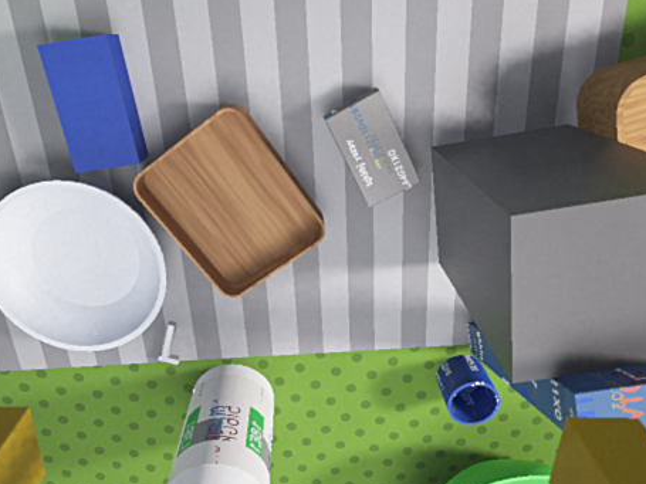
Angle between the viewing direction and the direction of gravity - 20 degrees
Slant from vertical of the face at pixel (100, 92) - 90 degrees
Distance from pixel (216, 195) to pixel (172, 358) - 139 millimetres
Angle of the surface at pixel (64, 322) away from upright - 43 degrees
